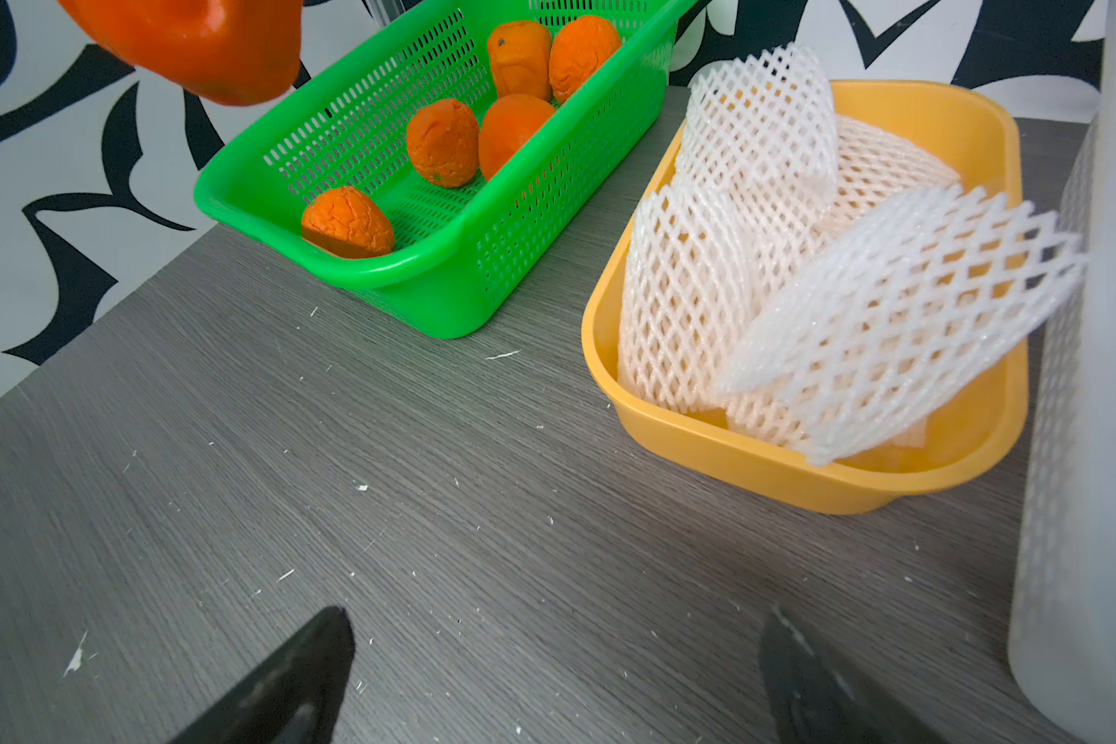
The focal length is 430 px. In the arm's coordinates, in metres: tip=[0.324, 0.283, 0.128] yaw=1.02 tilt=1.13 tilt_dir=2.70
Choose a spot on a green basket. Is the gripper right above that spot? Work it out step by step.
Green basket: at (383, 270)
Going straight down, the gripper lands at: (623, 676)
Offset right in the image ≈ -0.093 m
Offset up in the image ≈ 0.149 m
Image right, in the arm's axes = (cos(yaw), sin(yaw)) = (cos(1.02), sin(1.02)) = (0.523, 0.852)
Image up, in the arm's axes = (-sin(yaw), cos(yaw)) = (-0.852, 0.523)
Move = offset right × image right + offset up × image up = -0.093 × (0.523, 0.852) + 0.149 × (-0.852, 0.523) = (-0.176, -0.001) m
Goal = tip + move = (0.324, 0.283) + (-0.176, -0.001) = (0.148, 0.282) m
Distance to move = √((-0.176)² + (-0.001)²) = 0.176 m
Lined up (within 0.02 m)? 0.176 ≥ 0.02, so no
